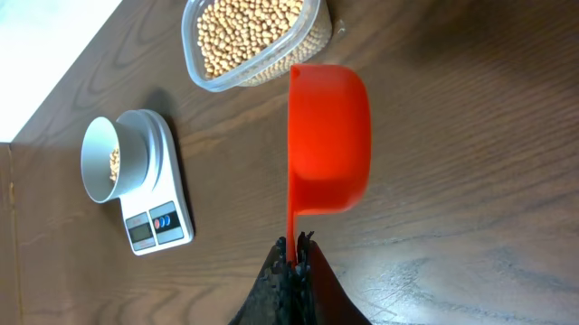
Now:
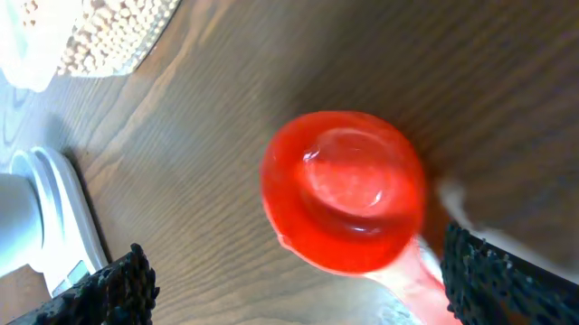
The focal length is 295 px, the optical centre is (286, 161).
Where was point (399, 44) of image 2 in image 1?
[442, 135]
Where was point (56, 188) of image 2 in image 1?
[160, 145]
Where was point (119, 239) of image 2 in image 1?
[203, 194]
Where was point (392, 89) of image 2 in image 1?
[432, 156]
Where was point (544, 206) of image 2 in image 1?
[487, 229]
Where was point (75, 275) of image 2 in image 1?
[159, 211]
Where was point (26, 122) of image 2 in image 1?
[124, 82]
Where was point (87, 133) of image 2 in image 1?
[193, 111]
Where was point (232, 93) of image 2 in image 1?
hidden
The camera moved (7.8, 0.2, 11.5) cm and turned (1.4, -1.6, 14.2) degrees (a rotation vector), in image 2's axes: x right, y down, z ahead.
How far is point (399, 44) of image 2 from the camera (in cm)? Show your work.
Same point in image 1: (442, 135)
Lens distortion: small
Without the rotation = (442, 135) rotated by (-1.4, 1.6, -14.2) degrees = (442, 103)
Parallax in y = 103 - 44 = 59 px
Pixels from centre = 103 - 161 = -58 px
Depth = (focal length · move down - pixels from centre · move ahead) / parallax = (295 · 0.2 - (-58) · 11.5) / 59 = (59 - (-667)) / 59 = 726 / 59 = 12.3 cm
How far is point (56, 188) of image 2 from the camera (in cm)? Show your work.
Same point in image 1: (160, 145)
Lens distortion: small
Without the rotation = (160, 145) rotated by (-1.4, 1.6, -14.2) degrees = (170, 182)
Parallax in x = 170 - 56 = 114 px
Pixels from centre = 170 - 286 = -116 px
Depth = (focal length · move right - pixels from centre · move ahead) / parallax = (295 · 7.8 - (-116) · 11.5) / 114 = (2301 - (-1334)) / 114 = 3635 / 114 = 31.9 cm
